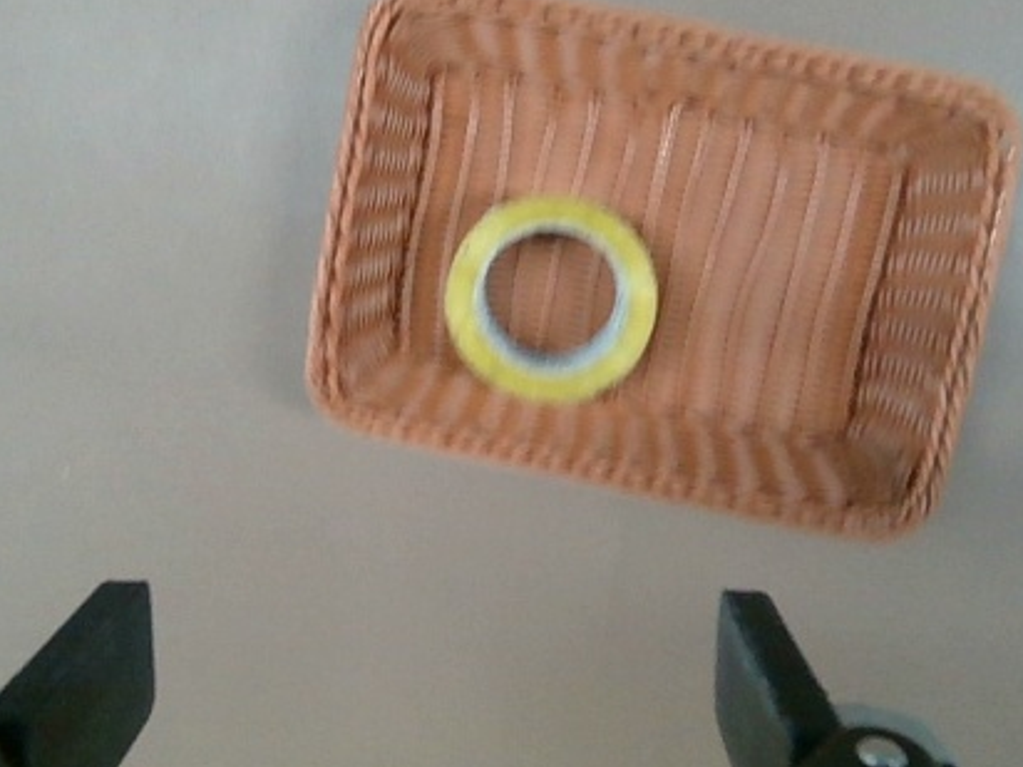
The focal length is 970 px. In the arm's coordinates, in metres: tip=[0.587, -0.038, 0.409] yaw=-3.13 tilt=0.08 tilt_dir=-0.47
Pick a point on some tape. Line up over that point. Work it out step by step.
Tape: pixel (557, 378)
Spot straight below the gripper: (527, 348)
Error right in the picture ≈ 0.017 m
Error up in the picture ≈ -0.016 m
Picture right, in the arm's axes = (cos(yaw), sin(yaw)) = (cos(-3.13), sin(-3.13)) = (-1.000, -0.012)
Picture up, in the arm's axes = (-sin(yaw), cos(yaw)) = (0.012, -1.000)
Move = error right * picture right + error up * picture up = 0.017 * (-1.000, -0.012) + (-0.016) * (0.012, -1.000) = (-0.017, 0.016) m
Target = tip + move = (0.587, -0.038) + (-0.017, 0.016) = (0.570, -0.022) m
Length of the move = sqrt((-0.017)^2 + 0.016^2) = 0.023 m
Lined up before moving (within 0.02 m)? 0.023 >= 0.02, so no
